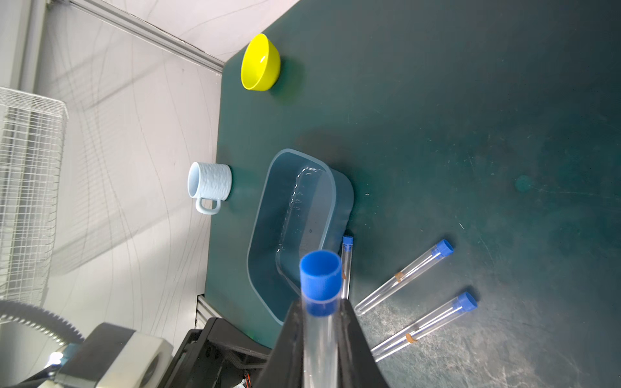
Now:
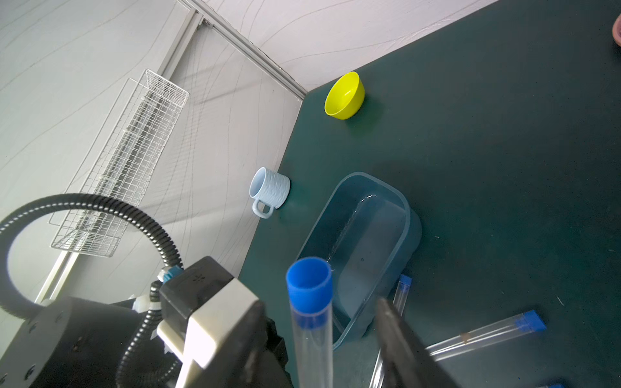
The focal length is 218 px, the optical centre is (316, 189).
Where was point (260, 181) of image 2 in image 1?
[196, 178]
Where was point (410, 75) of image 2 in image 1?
[319, 28]
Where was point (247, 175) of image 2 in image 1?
[183, 173]
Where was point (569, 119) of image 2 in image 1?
[455, 56]
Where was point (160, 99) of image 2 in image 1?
[31, 115]
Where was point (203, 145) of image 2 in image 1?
[115, 156]
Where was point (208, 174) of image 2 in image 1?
[134, 186]
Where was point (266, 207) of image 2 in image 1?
[213, 201]
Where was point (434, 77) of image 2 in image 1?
[341, 27]
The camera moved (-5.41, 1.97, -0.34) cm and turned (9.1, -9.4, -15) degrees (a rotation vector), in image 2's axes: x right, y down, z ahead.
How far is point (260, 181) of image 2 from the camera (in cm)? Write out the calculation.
Same point in image 1: (196, 178)
Lens distortion: small
Corrected for the turn = (196, 178) rotated by (-9.1, 9.4, 15) degrees = (241, 188)
Disparity in x = 241 - 260 = -19 px
Pixels from centre = 241 - 316 = -75 px
Depth = (focal length * move right - pixels from centre * move ahead) / disparity = (218 * (-5.41) - (-75) * (-0.34)) / (-19) = (-1179.38 - 25.5) / (-19) = -1204.88 / (-19) = 63.4 cm
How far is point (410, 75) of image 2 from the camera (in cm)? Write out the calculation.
Same point in image 1: (319, 28)
Lens distortion: small, but non-square pixels can throw off triangulation
Depth ~ 46.6 cm
